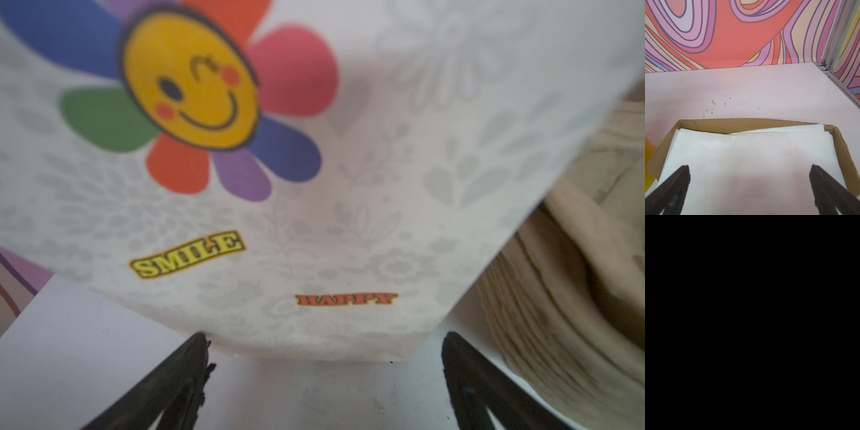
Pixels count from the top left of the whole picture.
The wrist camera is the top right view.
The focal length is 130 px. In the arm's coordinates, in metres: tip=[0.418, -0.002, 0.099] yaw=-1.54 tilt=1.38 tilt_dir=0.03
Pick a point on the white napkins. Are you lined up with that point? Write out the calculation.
White napkins: pixel (750, 150)
Spot straight below the gripper: (749, 199)
Error right in the picture ≈ 0.000 m
Error up in the picture ≈ 0.047 m
Picture right, in the arm's axes = (cos(yaw), sin(yaw)) = (cos(-1.54), sin(-1.54)) = (0.031, -1.000)
Picture up, in the arm's axes = (-sin(yaw), cos(yaw)) = (1.000, 0.031)
Move = error right × picture right + error up × picture up = 0.000 × (0.031, -1.000) + 0.047 × (1.000, 0.031) = (0.047, 0.001) m
Goal = tip + move = (0.418, -0.002) + (0.047, 0.001) = (0.465, -0.001) m
Distance to move = √(0.047² + 0.001²) = 0.047 m
Lined up (within 0.02 m)? 0.047 ≥ 0.02, so no
